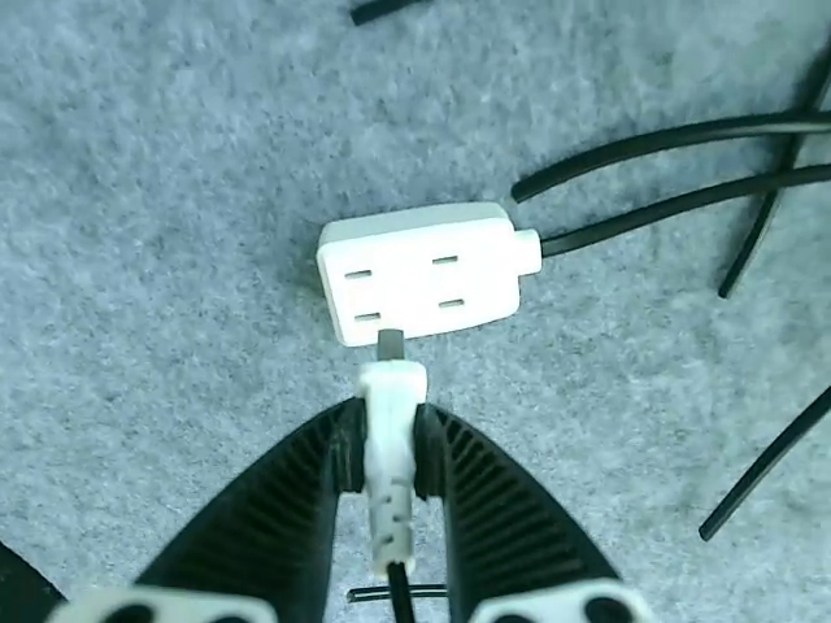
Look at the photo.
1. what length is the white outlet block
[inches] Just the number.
2.3
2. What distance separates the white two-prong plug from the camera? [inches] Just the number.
4.9
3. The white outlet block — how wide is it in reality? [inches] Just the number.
1.3
